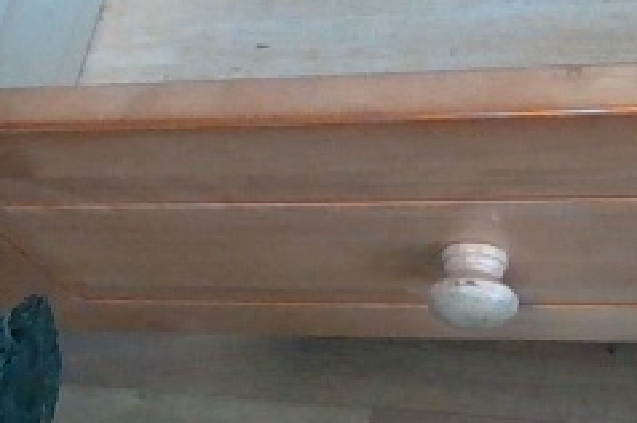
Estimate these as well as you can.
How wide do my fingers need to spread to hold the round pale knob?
0.020m.
